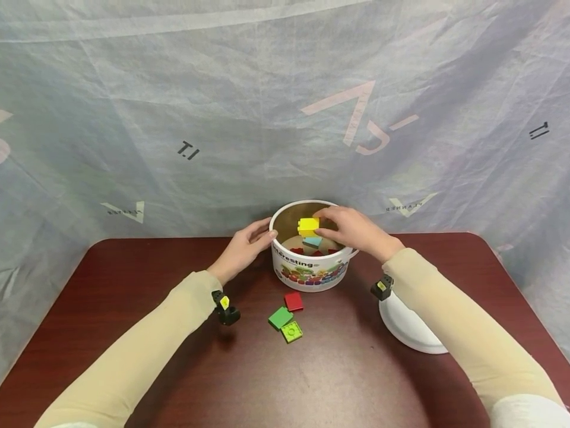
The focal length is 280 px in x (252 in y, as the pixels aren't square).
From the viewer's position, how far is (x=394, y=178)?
0.60 meters

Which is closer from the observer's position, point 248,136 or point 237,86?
point 237,86

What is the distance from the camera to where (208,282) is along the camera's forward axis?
1.471ft

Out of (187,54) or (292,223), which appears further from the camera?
(292,223)

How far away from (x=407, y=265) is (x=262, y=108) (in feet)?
1.10

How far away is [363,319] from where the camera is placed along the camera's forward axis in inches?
22.19

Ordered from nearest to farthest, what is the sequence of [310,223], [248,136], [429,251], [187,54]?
[187,54]
[248,136]
[310,223]
[429,251]

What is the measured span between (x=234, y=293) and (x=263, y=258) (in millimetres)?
111

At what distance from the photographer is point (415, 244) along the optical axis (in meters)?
0.67

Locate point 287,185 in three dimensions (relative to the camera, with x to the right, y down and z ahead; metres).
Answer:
(0.006, -0.063, 0.570)

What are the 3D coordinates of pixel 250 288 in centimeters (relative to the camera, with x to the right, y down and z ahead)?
(-7.5, 17.9, 61.7)

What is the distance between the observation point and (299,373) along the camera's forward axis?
0.49m

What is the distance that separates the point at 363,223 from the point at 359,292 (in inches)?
8.83

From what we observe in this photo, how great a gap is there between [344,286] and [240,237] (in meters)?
0.27

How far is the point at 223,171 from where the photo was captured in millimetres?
518

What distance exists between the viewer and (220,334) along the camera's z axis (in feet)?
1.81

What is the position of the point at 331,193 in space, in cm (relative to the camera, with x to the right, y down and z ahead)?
(10.2, -5.0, 60.7)

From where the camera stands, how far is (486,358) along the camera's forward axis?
1.005 ft

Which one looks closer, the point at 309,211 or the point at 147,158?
the point at 147,158

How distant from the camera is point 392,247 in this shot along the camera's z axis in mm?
439

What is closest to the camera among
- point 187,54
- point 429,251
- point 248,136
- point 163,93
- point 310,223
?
point 187,54

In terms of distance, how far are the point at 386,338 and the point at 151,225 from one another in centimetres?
58.7

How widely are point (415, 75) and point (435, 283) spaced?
325 mm
